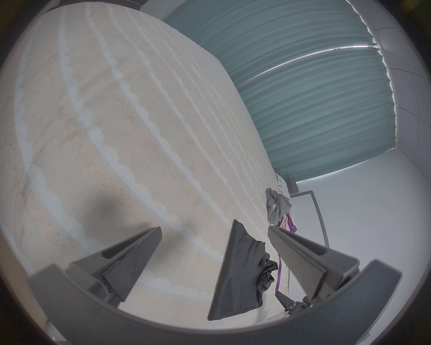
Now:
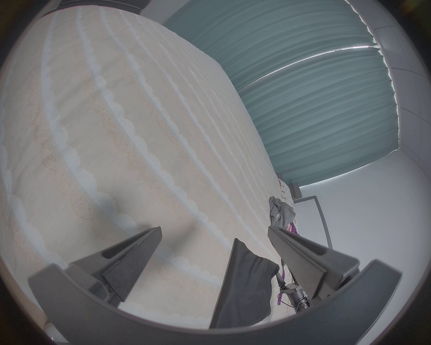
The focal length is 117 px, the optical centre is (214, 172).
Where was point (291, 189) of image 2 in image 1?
[288, 183]
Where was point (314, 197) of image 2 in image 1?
[311, 192]
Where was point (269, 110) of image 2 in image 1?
[267, 106]
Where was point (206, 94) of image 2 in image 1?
[207, 89]
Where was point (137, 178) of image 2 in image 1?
[152, 156]
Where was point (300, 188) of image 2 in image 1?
[297, 183]
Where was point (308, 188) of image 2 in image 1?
[305, 183]
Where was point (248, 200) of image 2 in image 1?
[245, 188]
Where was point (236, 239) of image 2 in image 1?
[235, 220]
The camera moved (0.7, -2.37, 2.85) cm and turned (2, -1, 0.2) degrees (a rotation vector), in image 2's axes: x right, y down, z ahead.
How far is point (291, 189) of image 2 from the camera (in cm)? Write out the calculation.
Match in image 1: (288, 183)
Lens distortion: too large to triangulate
Estimated depth ~ 163.2 cm
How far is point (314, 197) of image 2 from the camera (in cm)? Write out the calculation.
Match in image 1: (311, 192)
Lens distortion: too large to triangulate
Estimated depth ~ 130.2 cm
